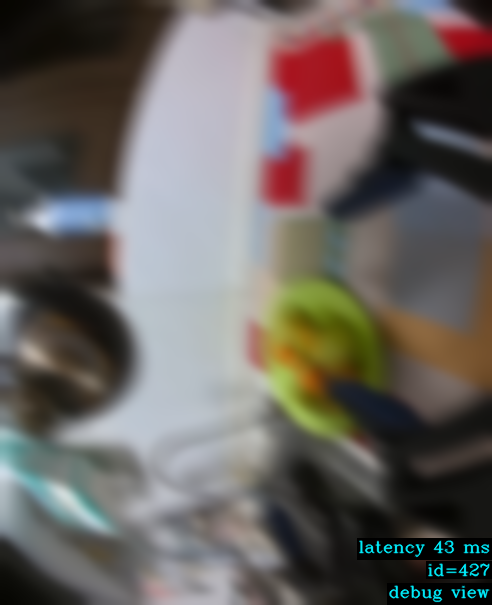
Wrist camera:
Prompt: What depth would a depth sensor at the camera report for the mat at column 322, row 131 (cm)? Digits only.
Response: 26.3

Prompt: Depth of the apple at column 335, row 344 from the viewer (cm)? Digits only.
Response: 23.3

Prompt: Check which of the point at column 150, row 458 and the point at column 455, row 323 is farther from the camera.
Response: point at column 150, row 458

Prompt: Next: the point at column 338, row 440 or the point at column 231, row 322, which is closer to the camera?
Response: point at column 338, row 440

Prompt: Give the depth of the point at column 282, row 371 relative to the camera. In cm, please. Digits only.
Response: 36.4

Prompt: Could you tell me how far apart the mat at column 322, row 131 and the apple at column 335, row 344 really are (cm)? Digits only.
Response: 28.9

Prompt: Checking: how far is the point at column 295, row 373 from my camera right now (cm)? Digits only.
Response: 34.4

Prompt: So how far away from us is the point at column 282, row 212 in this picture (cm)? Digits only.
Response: 35.0

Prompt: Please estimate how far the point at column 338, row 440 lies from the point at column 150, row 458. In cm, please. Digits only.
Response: 39.9

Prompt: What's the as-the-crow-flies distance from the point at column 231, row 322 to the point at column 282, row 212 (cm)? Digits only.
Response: 21.2

